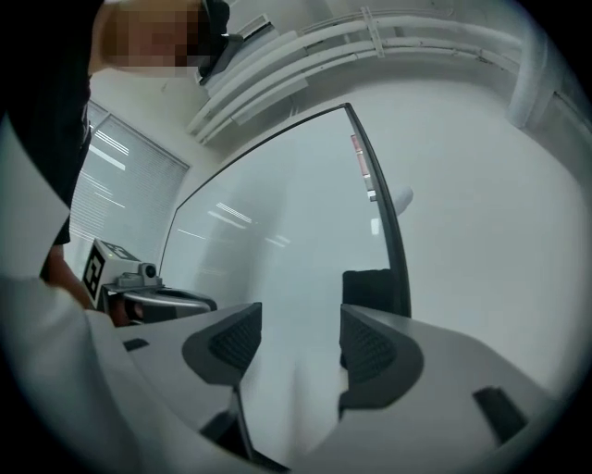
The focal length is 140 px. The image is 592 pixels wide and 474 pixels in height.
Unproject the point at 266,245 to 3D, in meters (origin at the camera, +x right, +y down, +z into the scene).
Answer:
(-0.059, 0.018, 0.268)

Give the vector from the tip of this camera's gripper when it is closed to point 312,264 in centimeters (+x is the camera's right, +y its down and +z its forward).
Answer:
(3.0, -1.1, 10.3)

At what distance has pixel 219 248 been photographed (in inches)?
13.85

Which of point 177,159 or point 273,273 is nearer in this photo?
point 273,273

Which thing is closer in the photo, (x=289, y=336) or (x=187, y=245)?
(x=289, y=336)

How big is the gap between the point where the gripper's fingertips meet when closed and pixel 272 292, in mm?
133

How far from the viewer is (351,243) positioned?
18.9 centimetres

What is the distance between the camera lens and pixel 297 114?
1.057 metres

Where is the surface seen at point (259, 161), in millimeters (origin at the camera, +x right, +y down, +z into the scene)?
(-119, -235, 400)

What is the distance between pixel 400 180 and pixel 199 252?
0.570m

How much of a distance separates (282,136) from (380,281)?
1.534ft

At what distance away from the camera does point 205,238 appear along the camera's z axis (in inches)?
16.45

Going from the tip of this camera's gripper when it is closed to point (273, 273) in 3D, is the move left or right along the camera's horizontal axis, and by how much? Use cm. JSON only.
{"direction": "left", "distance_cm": 3.5}

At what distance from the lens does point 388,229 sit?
0.168 metres

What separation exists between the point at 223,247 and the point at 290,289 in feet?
0.762

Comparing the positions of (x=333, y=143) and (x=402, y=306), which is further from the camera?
(x=333, y=143)

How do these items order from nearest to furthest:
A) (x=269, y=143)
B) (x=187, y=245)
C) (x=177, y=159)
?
(x=269, y=143)
(x=187, y=245)
(x=177, y=159)

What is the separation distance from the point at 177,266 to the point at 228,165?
1.687ft

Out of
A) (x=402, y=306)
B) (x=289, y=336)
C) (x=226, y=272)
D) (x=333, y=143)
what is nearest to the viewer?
(x=402, y=306)

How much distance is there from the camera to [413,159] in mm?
189

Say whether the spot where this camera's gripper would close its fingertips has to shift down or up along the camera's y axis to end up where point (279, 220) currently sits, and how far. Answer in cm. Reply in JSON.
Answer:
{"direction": "up", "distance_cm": 8.4}

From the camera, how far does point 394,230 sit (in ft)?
0.536

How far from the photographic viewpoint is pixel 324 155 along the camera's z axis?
27.1 centimetres

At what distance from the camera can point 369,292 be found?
15.8 cm

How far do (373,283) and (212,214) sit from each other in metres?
0.513

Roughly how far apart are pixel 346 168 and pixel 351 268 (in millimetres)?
174

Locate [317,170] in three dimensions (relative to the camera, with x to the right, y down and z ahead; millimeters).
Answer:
(41, -132, 265)
